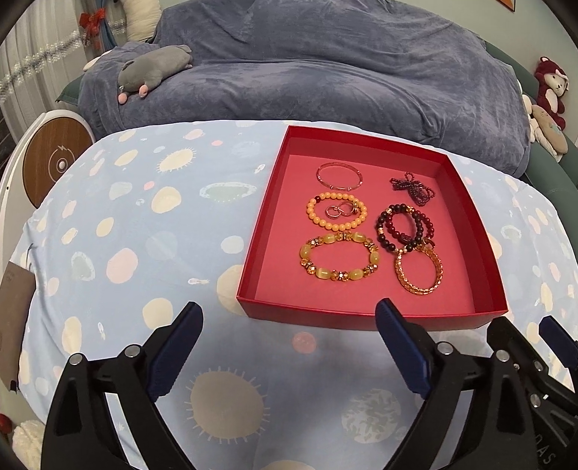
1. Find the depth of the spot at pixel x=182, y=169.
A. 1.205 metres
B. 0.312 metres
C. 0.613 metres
B.
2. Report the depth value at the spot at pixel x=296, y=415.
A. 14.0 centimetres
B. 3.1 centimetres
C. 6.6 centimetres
A.
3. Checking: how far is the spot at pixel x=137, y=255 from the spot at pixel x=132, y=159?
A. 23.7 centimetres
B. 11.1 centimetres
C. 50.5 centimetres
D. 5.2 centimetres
A.
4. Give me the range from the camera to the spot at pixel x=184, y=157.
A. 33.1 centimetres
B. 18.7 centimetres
A.
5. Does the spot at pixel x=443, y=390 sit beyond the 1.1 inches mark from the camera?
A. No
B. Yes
B.
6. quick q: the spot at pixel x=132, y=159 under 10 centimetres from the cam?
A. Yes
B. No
B.
